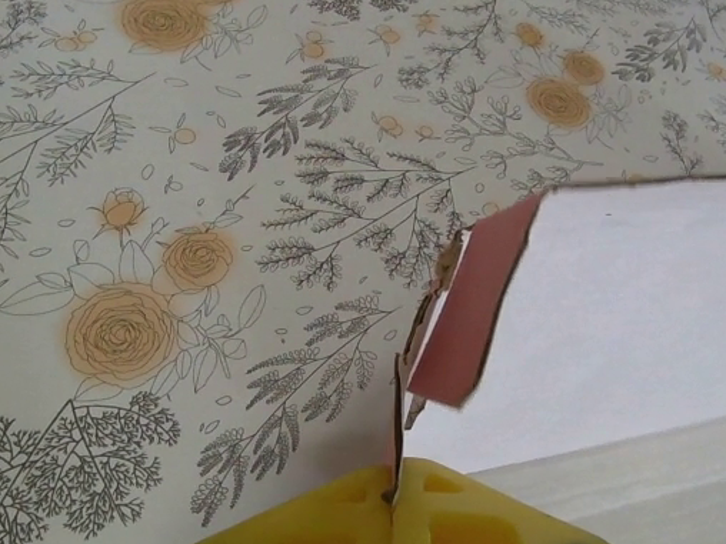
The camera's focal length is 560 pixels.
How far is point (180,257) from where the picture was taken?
about 23.0 cm
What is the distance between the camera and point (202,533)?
about 18.3 cm
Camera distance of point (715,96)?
about 35.2 cm
